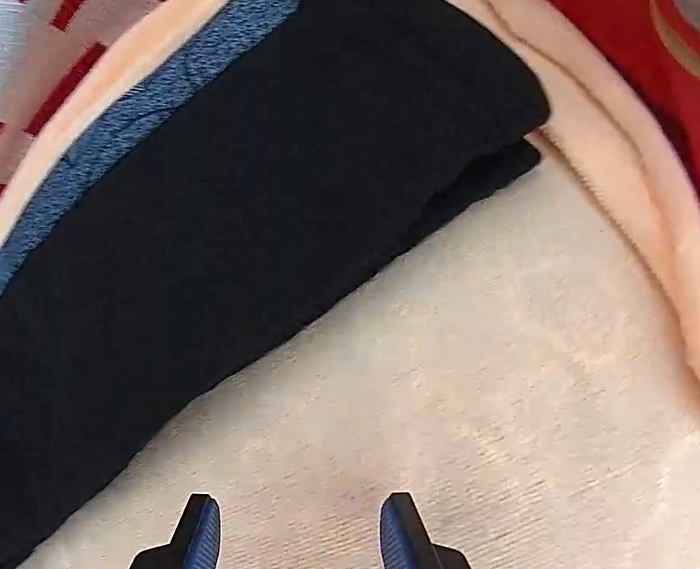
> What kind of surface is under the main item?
Soft, pale peach or cream fabric
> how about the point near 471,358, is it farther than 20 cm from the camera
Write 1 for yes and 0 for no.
0
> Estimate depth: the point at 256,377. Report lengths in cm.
around 15.7 cm
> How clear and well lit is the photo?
It is brightly lit and reasonably clear, though a little soft and with little detail in the darkest area.
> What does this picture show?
A folded black cloth item with a blue-grey patterned strip along one edge lies on pale peach fabric, with the two tips of a gripper at the bottom and red fabric in the upper corners.
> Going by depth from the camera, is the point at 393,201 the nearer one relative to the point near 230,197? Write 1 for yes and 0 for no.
1
